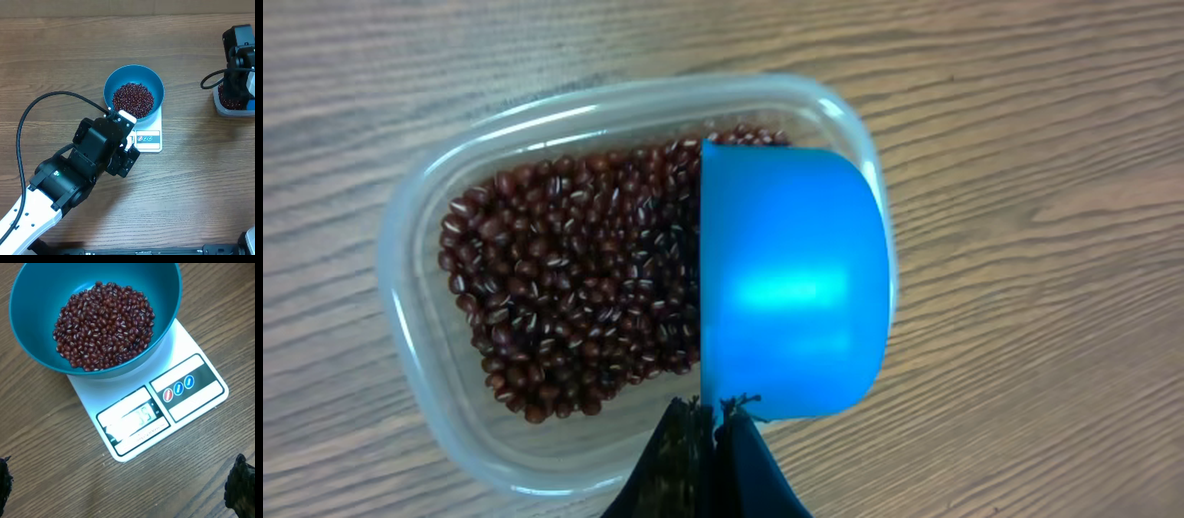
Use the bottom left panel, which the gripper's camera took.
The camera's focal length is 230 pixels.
What's the spacing between the jaw tips and the teal-blue bowl at pixel column 29, row 330?
~0.199 m

What's the spacing between the jaw tips and the white scale at pixel column 192, row 394?
~0.188 m

